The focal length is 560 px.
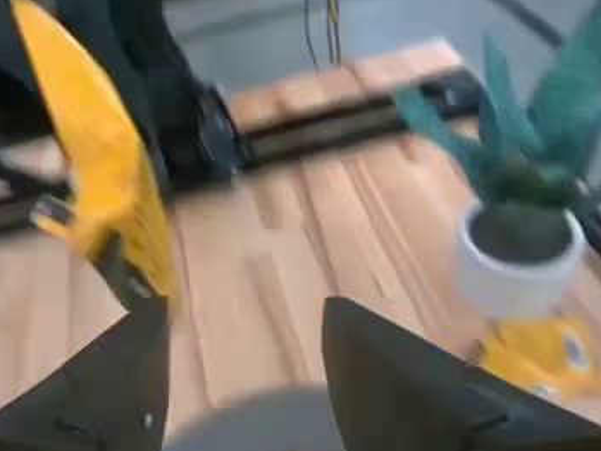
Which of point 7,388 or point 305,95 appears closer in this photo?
point 7,388

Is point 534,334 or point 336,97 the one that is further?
point 336,97

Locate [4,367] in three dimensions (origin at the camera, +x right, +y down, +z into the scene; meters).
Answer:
(-0.305, 0.148, 0.532)

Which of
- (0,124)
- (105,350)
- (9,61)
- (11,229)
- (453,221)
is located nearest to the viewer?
(105,350)

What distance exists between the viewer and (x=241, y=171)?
2.291ft

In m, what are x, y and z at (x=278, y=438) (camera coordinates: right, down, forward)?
(-0.020, 0.178, 0.470)

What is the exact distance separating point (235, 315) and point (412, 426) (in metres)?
0.493

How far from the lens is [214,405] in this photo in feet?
1.621

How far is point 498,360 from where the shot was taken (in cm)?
49.9

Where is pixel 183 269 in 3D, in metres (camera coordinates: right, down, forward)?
(-0.130, 0.048, 0.603)

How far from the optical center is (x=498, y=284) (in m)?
0.503

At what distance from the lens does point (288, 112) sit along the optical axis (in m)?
0.765

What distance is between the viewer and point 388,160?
0.696 m

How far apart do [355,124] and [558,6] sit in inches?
85.88

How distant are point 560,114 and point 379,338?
425 mm

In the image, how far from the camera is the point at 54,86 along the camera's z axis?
13.0 centimetres

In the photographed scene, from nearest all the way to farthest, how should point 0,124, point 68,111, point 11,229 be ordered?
1. point 68,111
2. point 0,124
3. point 11,229

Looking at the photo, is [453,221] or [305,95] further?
[305,95]

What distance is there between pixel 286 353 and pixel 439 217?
22.7 centimetres

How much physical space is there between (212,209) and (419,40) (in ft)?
6.682

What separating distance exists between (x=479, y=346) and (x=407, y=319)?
0.211 feet

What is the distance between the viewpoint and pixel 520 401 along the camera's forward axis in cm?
7.2

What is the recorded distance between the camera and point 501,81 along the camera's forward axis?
1.430 ft
